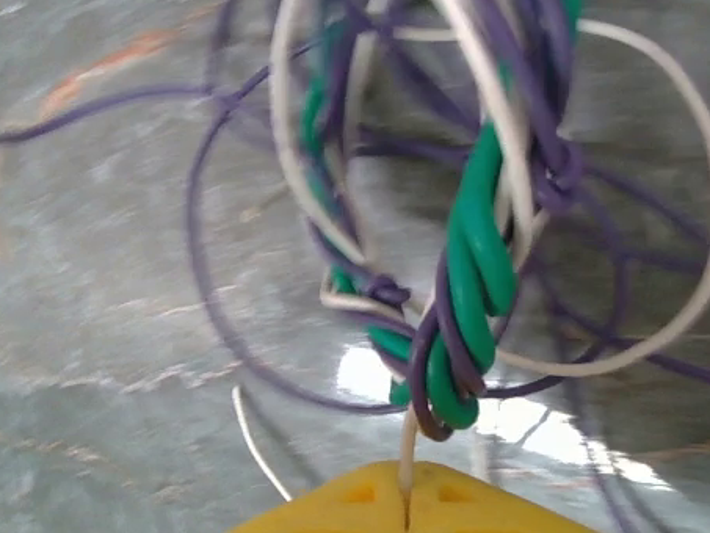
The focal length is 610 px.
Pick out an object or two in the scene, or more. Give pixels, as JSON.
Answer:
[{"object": "single white cable", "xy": [406, 455]}]

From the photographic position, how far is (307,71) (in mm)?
130

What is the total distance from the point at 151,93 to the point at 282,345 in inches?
2.80

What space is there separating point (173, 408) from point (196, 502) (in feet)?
0.09

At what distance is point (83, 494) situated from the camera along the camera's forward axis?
205 mm

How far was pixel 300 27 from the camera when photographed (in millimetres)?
130

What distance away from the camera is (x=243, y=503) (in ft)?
0.54

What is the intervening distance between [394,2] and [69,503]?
0.19 meters

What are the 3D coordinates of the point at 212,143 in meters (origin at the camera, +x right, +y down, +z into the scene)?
(-0.034, -0.029, 0.149)

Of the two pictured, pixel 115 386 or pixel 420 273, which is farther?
pixel 115 386

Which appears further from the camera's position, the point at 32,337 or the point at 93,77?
the point at 32,337

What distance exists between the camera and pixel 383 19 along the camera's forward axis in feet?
0.39

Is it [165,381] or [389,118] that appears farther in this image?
[165,381]

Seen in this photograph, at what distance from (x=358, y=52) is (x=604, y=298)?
65 mm

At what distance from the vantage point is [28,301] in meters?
0.20

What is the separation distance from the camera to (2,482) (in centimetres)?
23.2

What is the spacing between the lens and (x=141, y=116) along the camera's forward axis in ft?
0.53

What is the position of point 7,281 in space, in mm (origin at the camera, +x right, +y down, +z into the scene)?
(-112, 5, 208)
